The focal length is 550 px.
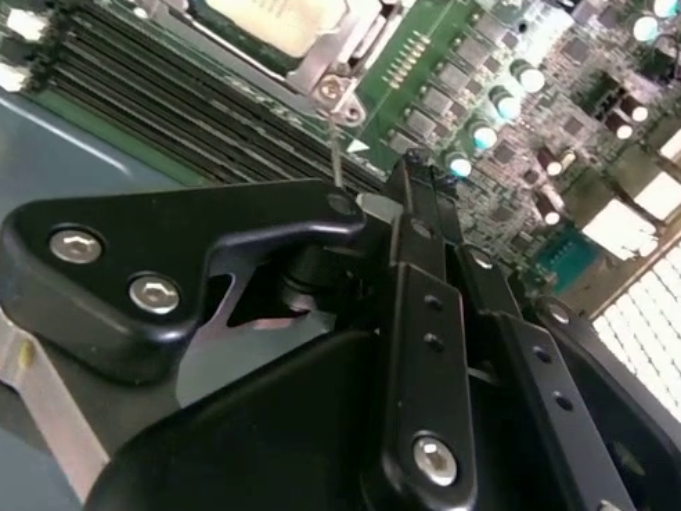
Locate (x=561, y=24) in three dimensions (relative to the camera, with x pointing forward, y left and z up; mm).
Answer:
(184, -78, 81)

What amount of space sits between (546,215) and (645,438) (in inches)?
5.34

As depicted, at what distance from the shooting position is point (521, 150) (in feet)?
0.689

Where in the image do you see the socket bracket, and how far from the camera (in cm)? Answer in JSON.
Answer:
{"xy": [353, 53], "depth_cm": 18.9}

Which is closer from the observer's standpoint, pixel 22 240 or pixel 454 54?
pixel 22 240

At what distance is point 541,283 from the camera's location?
0.781ft

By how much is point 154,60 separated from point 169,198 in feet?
0.416

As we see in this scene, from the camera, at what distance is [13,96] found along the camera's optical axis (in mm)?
207

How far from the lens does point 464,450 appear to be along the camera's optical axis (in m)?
0.066

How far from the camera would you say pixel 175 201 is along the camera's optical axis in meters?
0.092

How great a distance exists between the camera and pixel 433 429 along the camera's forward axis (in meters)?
0.067

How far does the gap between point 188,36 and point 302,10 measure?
0.042 m

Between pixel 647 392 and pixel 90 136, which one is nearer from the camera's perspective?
pixel 647 392

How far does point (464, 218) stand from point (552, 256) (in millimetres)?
43

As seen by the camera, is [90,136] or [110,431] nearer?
[110,431]

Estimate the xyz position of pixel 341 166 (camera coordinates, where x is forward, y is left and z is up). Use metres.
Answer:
(0.217, -0.001, 0.035)

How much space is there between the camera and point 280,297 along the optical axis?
0.362 ft

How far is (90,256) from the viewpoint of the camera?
0.075m
